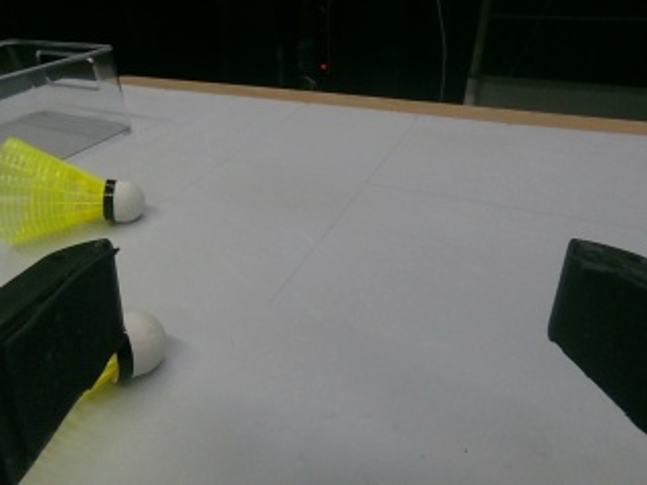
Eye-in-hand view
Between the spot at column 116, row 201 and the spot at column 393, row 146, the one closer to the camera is the spot at column 116, row 201.
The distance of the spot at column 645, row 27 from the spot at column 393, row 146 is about 127.7 cm.
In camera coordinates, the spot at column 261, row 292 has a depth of 21.8 cm.
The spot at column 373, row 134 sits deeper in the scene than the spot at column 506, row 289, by 16.6 cm.
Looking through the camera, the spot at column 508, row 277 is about 22.6 cm away.
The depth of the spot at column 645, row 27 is 122.0 cm.
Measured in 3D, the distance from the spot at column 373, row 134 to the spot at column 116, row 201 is 22.1 cm.
